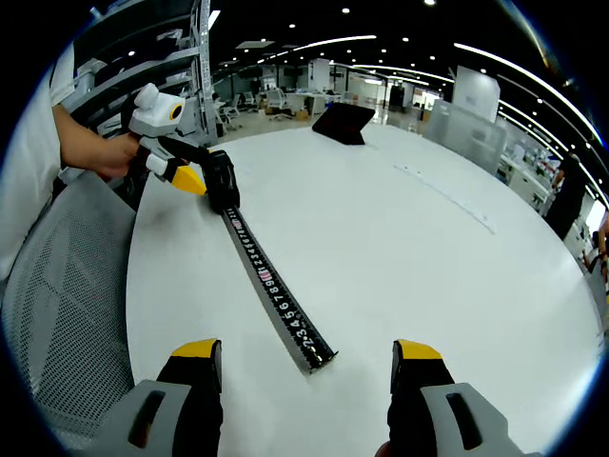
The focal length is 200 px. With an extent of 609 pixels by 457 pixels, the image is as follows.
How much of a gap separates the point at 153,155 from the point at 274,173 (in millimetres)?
230

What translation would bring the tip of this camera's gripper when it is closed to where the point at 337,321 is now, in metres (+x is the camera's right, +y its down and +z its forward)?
(0.023, 0.011, 0.046)

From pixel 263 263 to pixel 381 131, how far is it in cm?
71.5

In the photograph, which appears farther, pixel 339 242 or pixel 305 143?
pixel 305 143

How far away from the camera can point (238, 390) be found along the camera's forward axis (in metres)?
0.12

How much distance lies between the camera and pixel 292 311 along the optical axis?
16.9 cm

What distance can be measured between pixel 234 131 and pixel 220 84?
2652mm

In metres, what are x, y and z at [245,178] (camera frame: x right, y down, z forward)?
(-0.119, -0.121, 0.364)

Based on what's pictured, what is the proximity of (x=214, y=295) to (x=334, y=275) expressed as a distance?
127 millimetres

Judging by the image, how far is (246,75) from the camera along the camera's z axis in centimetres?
407.3

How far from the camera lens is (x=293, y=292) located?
193 mm

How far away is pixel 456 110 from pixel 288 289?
1.17 m

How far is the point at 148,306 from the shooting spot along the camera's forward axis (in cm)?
16.8

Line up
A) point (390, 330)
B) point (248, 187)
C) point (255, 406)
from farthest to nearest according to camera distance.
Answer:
point (248, 187) > point (390, 330) > point (255, 406)

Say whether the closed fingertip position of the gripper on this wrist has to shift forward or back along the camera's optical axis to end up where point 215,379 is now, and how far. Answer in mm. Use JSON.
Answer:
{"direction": "back", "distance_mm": 62}

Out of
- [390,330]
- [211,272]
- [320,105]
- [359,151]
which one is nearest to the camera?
[390,330]

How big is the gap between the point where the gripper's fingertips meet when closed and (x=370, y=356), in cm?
6.6

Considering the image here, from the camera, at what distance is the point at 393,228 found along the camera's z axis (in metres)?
0.26

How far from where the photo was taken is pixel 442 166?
447 millimetres

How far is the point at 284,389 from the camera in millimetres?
128

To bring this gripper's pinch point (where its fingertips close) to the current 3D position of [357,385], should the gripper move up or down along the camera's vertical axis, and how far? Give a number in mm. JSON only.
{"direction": "down", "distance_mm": 55}

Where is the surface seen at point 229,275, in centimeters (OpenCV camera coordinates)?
(-8.4, 3.7, 20.5)

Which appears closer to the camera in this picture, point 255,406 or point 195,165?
point 255,406

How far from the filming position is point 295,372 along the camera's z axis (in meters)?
0.14

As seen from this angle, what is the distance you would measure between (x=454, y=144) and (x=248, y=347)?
1100mm

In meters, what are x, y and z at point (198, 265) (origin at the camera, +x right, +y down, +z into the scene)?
(-0.129, 0.028, 0.213)

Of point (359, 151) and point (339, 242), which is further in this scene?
point (359, 151)
